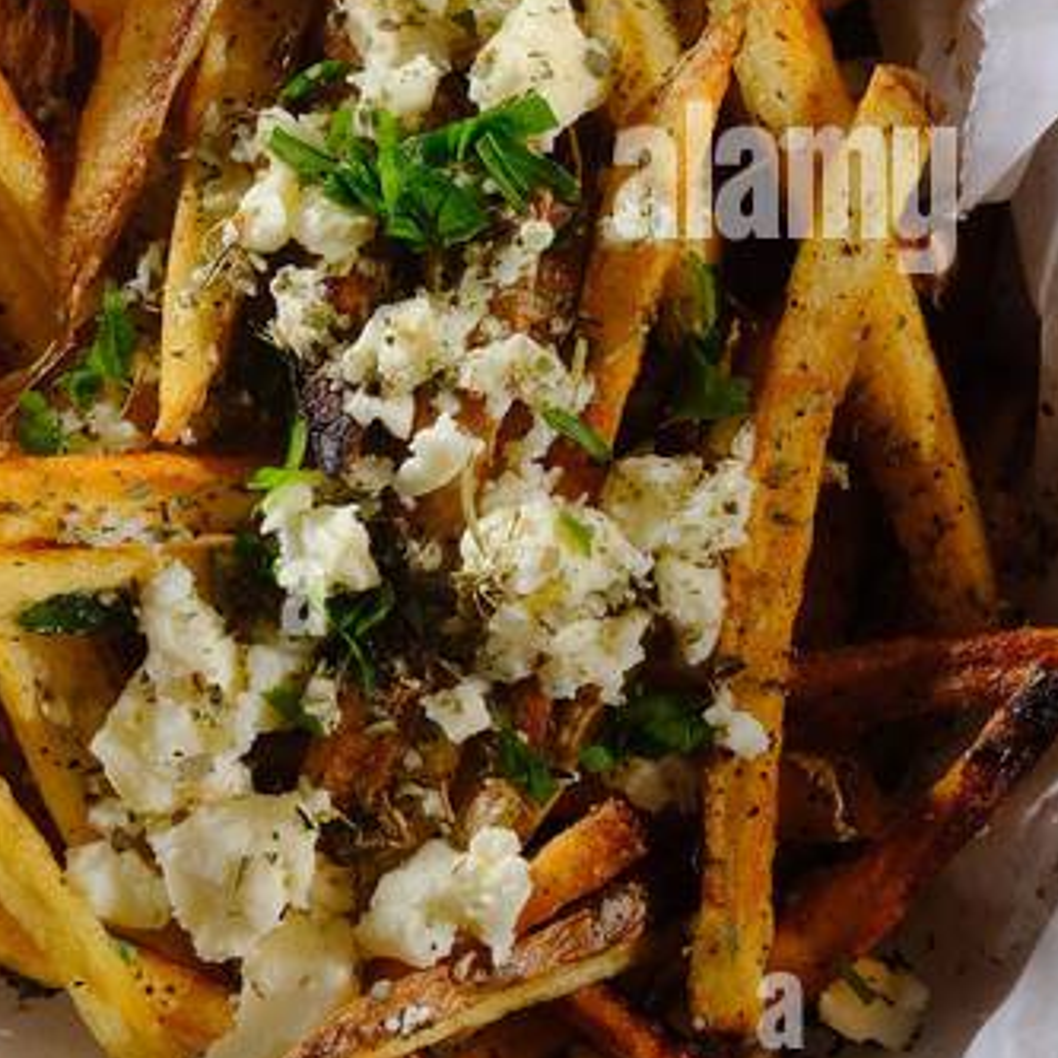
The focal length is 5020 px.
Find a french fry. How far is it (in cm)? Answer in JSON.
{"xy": [779, 554], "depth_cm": 37.8}
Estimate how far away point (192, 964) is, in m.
0.388
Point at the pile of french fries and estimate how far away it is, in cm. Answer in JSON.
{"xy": [189, 392], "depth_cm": 37.7}
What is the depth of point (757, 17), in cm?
38.1
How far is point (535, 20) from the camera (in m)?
0.382
